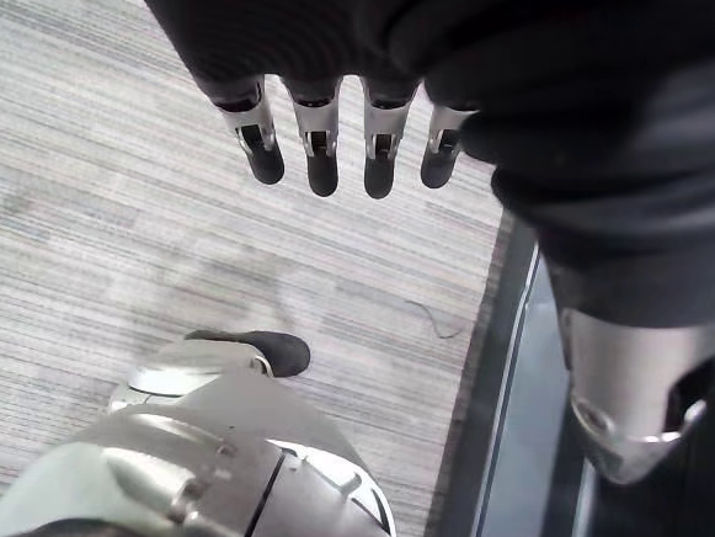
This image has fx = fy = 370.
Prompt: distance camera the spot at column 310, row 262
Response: 57.0 centimetres.

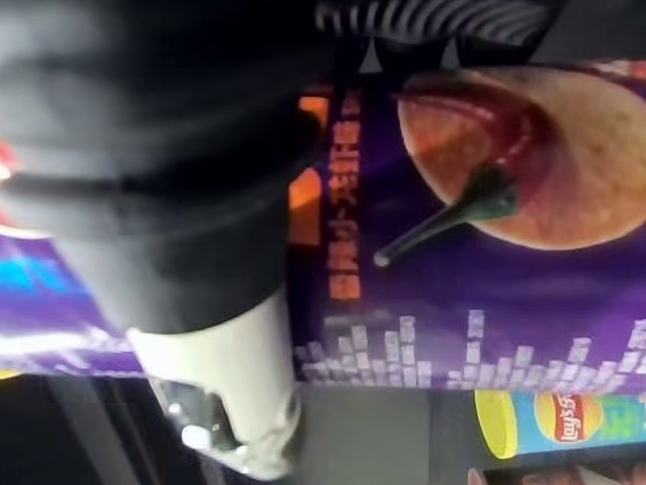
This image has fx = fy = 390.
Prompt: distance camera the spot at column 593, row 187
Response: 6.8 centimetres.

